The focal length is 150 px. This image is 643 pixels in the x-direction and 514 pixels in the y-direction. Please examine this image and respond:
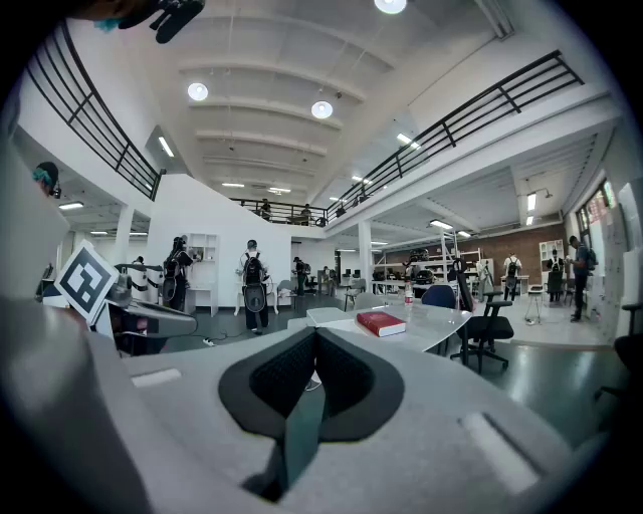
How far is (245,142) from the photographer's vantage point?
4.83m

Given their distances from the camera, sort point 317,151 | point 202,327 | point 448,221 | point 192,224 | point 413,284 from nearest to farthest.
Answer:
1. point 202,327
2. point 413,284
3. point 192,224
4. point 448,221
5. point 317,151

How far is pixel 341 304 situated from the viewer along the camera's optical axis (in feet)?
14.45

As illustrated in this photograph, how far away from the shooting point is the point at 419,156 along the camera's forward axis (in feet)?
8.21

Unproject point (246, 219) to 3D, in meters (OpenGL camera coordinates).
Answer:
(-1.872, 0.865, -3.672)

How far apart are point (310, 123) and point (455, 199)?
528.1 centimetres

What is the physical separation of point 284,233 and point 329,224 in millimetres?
2187

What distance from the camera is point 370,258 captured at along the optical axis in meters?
3.80

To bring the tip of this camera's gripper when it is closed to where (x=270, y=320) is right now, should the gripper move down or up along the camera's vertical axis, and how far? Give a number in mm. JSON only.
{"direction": "down", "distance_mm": 1348}

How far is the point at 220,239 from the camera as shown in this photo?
11.059ft

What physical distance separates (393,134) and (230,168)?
711.3 centimetres

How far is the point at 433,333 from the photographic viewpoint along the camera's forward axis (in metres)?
0.60

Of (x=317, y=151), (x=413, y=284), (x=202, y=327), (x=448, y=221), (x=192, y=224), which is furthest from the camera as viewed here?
(x=317, y=151)

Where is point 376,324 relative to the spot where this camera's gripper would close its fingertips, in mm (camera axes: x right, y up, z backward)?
(302, -318, -600)

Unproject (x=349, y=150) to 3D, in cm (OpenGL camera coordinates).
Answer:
(104.7, 354.0, -459.0)

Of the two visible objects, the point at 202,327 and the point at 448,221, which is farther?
the point at 448,221

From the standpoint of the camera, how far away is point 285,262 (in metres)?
3.99

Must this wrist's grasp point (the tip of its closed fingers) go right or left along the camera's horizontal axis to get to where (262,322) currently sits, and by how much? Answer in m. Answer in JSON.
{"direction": "left", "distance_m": 1.018}

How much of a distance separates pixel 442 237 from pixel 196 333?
4299mm

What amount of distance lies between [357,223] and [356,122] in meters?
3.49

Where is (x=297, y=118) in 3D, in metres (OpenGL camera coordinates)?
(-0.738, 4.741, -4.310)

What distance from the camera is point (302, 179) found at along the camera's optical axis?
24.661ft

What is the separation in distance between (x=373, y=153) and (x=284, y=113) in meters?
3.68

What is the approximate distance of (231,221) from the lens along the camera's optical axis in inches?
138.22

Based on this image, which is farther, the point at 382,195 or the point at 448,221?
the point at 448,221

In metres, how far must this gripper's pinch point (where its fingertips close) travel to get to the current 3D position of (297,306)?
4.29

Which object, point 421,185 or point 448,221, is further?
point 448,221
